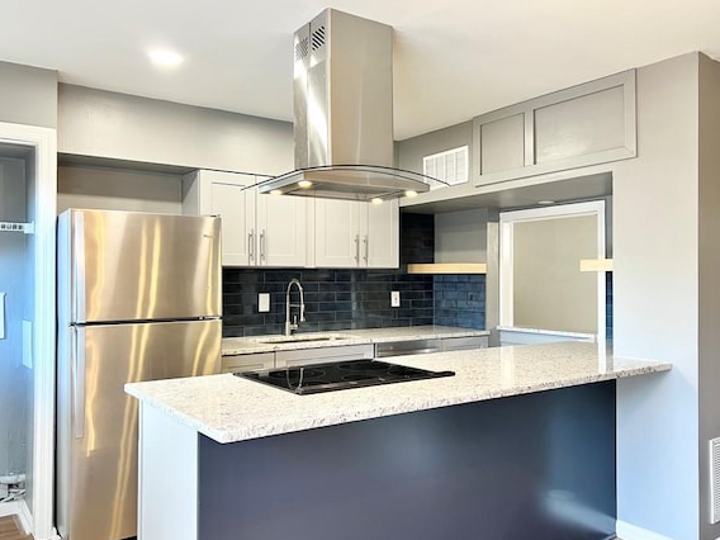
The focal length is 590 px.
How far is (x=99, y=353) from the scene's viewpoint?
2.95m

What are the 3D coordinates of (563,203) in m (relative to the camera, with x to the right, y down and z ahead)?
(1.45, -0.48, 4.21)

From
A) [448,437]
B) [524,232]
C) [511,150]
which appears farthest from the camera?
[524,232]

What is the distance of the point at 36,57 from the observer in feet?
9.60

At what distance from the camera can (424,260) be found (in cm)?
514

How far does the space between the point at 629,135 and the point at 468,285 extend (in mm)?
2167

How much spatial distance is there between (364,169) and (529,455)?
153 centimetres

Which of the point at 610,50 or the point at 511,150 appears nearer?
the point at 610,50

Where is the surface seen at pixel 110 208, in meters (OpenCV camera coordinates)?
(-1.58, -0.39, 3.80)

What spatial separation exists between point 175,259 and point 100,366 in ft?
2.14

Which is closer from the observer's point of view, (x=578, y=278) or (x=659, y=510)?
(x=659, y=510)

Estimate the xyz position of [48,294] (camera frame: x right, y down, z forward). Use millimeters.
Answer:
(-1598, 127, 3074)

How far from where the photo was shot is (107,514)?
2985mm

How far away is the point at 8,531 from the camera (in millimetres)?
3184

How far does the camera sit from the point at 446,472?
246 centimetres

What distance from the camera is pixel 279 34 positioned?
2.63m

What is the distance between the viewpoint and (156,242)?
3104 millimetres

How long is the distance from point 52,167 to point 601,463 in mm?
3239

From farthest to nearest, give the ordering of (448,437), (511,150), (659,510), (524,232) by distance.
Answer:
1. (524,232)
2. (511,150)
3. (659,510)
4. (448,437)

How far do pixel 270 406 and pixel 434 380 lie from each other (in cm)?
73

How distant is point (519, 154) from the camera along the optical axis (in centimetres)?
359

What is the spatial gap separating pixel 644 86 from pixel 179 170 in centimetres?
276

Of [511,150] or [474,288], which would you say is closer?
[511,150]
